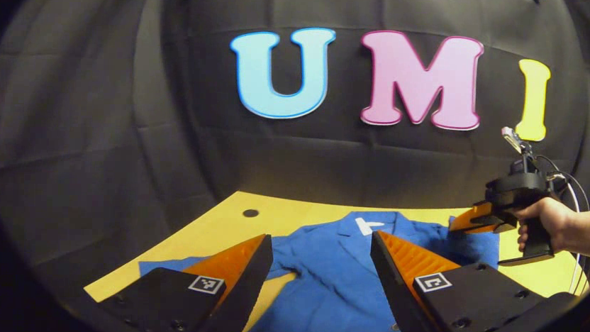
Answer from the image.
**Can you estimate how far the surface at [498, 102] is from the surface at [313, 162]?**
Approx. 63.5 cm

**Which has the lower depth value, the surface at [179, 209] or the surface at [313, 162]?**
The surface at [313, 162]

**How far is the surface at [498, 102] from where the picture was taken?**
Approx. 43.9 cm

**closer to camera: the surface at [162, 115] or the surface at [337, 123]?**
The surface at [337, 123]

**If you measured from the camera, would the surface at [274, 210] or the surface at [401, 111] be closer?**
The surface at [401, 111]

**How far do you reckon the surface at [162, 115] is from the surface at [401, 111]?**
Approx. 86.3 cm

